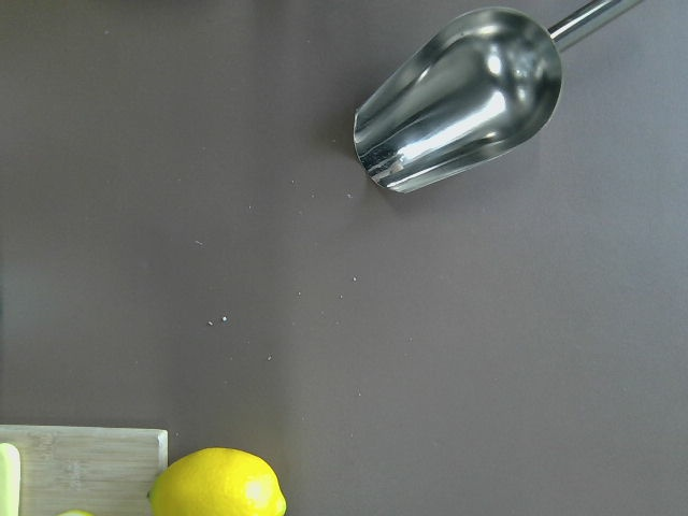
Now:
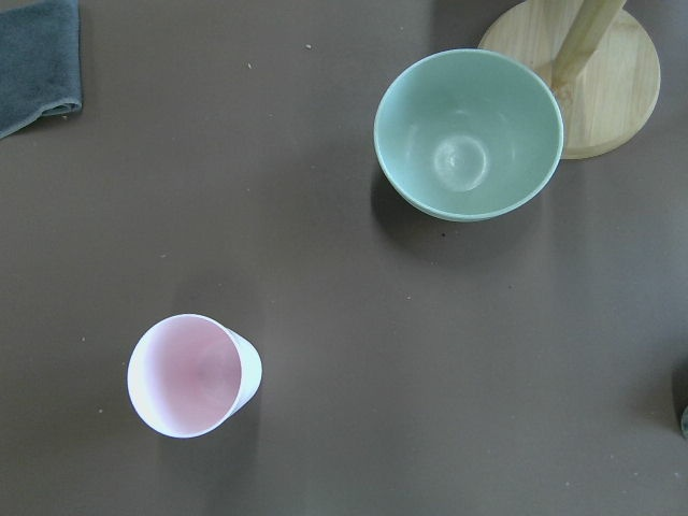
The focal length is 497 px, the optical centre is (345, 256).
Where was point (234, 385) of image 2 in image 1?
out of view
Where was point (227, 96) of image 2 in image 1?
out of view
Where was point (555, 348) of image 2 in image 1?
[248, 81]
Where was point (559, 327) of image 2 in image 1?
[254, 60]
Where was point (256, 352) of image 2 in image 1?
out of view
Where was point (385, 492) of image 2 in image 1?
[81, 221]
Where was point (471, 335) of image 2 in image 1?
[168, 70]
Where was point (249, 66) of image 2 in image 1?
out of view
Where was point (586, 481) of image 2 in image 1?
[269, 203]
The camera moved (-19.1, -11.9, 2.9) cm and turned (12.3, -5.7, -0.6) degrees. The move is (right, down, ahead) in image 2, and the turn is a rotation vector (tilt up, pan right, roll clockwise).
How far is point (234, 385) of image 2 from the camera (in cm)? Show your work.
In image 1: out of view, so can't triangulate
Estimated depth ≈ 39.3 cm
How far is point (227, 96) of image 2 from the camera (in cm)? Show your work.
In image 1: out of view, so can't triangulate
Estimated depth ≈ 45.1 cm
